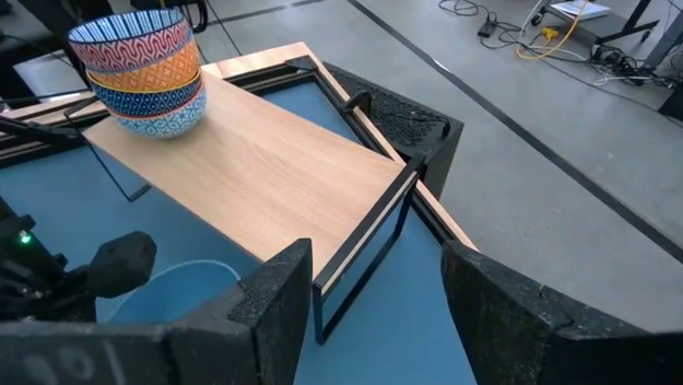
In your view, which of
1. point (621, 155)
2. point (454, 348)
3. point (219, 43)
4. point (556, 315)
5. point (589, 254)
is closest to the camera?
point (556, 315)

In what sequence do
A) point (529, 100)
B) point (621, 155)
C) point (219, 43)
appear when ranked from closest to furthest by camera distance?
point (621, 155), point (529, 100), point (219, 43)

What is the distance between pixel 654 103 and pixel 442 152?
2331 millimetres

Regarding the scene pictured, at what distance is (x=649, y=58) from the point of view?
2.848 m

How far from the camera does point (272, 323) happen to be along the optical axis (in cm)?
6.8

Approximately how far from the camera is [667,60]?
9.436 ft

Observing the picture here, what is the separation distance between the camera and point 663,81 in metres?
2.652

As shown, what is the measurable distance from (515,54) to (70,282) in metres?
3.376

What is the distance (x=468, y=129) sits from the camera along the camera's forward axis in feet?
7.365

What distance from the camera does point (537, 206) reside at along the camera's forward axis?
1.806 m

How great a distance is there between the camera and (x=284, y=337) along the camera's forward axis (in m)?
0.075

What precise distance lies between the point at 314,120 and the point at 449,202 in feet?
4.106

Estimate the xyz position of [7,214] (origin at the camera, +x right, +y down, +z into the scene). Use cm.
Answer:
(-24.3, 1.6, 25.7)

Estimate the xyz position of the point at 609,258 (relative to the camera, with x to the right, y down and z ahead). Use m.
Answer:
(1.230, 0.304, 1.596)

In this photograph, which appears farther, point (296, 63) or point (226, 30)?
point (226, 30)

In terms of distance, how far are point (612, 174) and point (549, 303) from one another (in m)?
2.425

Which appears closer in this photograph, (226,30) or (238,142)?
(238,142)

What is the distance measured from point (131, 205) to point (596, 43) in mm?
3878

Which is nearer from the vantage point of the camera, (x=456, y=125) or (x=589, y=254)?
(x=456, y=125)

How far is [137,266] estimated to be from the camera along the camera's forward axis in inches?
10.89

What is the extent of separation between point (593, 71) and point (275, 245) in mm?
3341

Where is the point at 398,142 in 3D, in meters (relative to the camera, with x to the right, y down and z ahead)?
(0.180, -0.158, 1.127)

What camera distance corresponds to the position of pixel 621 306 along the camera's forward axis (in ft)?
4.714
